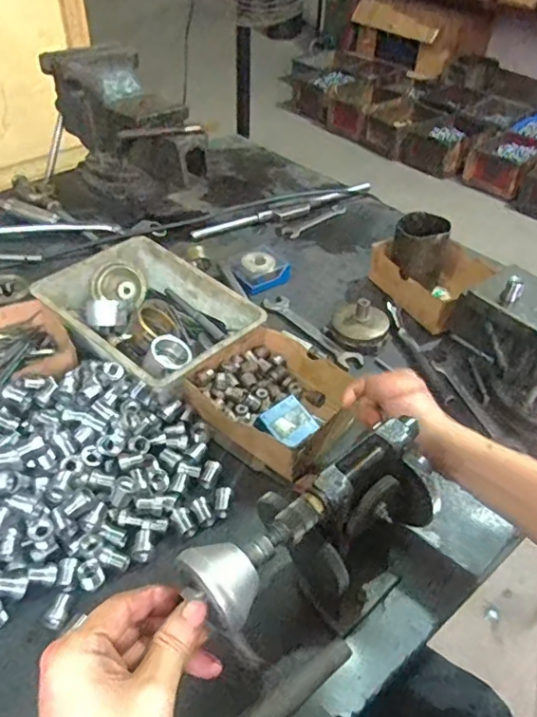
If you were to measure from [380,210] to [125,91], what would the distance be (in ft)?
1.625

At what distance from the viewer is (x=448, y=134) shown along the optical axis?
2607mm

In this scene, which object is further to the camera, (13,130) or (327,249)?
(13,130)

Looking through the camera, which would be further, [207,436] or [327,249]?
[327,249]

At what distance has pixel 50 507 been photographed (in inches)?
19.68

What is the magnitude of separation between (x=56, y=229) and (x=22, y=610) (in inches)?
24.13

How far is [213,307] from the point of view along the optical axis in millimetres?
718

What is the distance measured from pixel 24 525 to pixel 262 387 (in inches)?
11.14

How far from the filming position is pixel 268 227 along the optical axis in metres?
0.948

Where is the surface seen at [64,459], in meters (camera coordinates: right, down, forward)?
(-0.191, 0.094, 0.524)

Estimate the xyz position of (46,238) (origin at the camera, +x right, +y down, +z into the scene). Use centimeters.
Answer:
(-34.7, -18.7, 89.1)

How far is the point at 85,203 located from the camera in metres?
1.025

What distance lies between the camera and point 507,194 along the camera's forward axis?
2.449 metres

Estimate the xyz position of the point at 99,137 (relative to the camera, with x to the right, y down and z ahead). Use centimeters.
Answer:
(-30.7, -40.2, 103.4)

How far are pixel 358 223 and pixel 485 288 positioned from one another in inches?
14.73

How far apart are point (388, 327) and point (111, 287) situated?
0.373 metres

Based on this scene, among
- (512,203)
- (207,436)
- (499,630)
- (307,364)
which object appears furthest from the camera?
(512,203)

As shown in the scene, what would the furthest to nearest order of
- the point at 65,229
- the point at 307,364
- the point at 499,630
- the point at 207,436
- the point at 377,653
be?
the point at 499,630
the point at 65,229
the point at 307,364
the point at 207,436
the point at 377,653

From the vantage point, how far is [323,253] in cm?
91.3

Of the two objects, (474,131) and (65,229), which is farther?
(474,131)

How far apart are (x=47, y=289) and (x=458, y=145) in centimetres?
234.2

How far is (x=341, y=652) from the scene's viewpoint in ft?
1.435

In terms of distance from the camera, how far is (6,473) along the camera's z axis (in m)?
0.488
